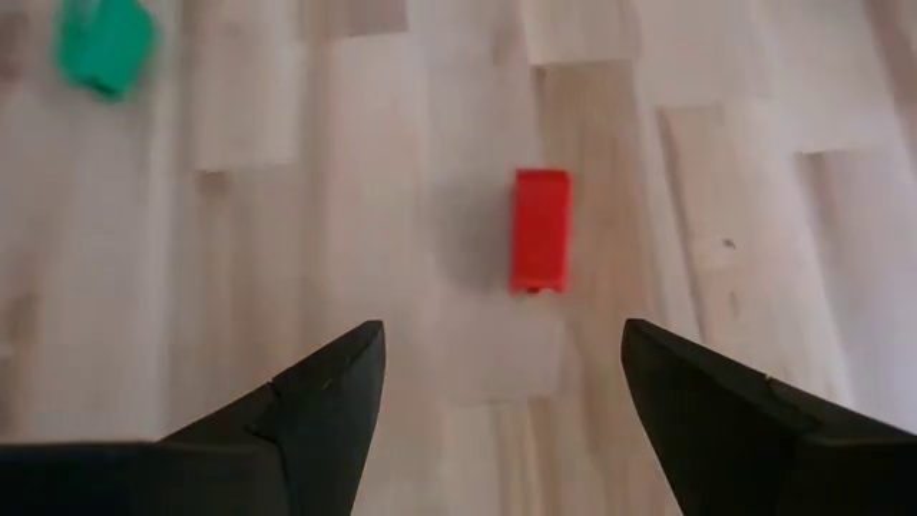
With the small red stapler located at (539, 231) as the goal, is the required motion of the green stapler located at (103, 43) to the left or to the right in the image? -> right
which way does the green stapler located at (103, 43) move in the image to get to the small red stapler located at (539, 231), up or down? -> down
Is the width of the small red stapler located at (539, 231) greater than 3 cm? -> No.
